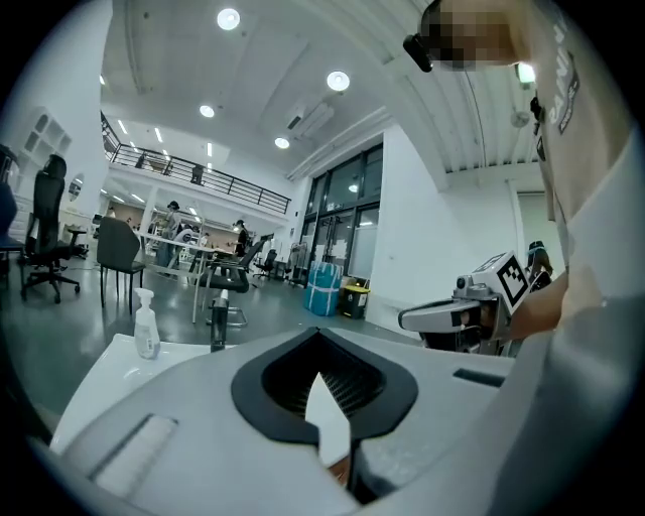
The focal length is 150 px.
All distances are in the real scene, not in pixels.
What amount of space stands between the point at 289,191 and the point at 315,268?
17.199ft

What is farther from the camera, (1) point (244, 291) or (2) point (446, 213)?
(2) point (446, 213)

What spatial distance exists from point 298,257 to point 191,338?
4513 millimetres

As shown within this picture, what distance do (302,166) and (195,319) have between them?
6.188 m

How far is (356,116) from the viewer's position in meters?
3.656

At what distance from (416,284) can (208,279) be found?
2796mm

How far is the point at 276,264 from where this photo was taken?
5.915 metres

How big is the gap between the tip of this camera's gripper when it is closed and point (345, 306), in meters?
2.815

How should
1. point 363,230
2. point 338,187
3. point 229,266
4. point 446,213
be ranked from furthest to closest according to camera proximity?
point 338,187, point 363,230, point 446,213, point 229,266

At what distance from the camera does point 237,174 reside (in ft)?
17.187

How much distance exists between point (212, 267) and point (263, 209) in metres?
5.081

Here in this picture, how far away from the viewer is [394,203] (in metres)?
2.744

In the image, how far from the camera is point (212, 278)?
1407 mm

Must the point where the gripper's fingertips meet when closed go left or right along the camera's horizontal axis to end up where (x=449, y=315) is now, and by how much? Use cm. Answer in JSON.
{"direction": "right", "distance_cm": 14.1}

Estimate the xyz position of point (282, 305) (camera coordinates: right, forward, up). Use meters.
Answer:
(-0.684, 2.650, -0.926)

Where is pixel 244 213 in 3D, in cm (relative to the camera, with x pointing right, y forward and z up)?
(-292.2, 540.6, 162.2)

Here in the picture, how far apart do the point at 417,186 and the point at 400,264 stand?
1.485 metres

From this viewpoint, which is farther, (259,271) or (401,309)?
(259,271)

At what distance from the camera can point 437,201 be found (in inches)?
82.35

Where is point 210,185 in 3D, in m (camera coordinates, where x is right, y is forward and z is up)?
(-4.300, 4.886, 2.710)

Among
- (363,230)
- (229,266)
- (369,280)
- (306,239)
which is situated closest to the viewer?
(229,266)

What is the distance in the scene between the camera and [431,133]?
1.328 meters

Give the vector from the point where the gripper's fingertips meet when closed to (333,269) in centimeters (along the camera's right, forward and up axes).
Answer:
(20.6, 241.6, -18.9)

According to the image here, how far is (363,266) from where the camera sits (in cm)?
353.5

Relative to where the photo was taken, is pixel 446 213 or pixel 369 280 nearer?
pixel 446 213

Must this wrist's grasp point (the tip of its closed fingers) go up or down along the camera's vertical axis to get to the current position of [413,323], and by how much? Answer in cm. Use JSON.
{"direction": "down", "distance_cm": 3.2}

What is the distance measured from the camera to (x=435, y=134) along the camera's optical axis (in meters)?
1.320
